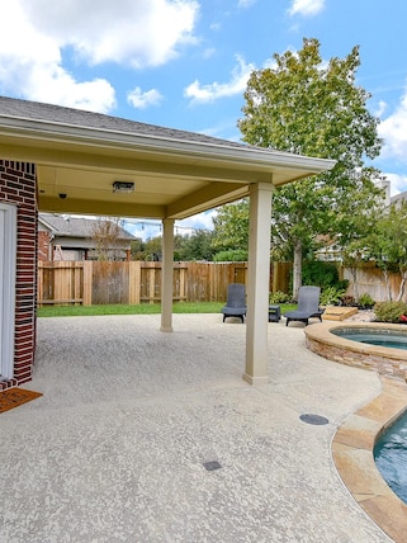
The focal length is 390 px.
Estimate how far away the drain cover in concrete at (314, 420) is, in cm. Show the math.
Edges: (299, 417), (329, 422)
Actual span ≈ 31.1 cm
Span in the image = √((329 − 299)² + (422 − 417)²) = 30 px
Distance from the camera = focal length × actual span / span in the image = 390 × 31.1 / 30 = 404.3 cm
